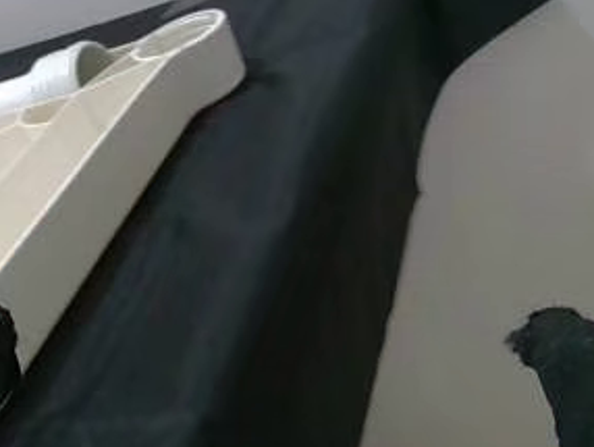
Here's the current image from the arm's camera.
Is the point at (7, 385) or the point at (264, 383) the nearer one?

The point at (7, 385)

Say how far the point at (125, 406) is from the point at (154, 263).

8.2 centimetres

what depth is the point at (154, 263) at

33.9 centimetres

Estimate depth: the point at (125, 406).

26.9 centimetres

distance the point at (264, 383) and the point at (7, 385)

18.6 centimetres

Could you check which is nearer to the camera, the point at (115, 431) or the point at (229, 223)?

The point at (115, 431)

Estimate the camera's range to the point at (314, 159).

36.7 centimetres

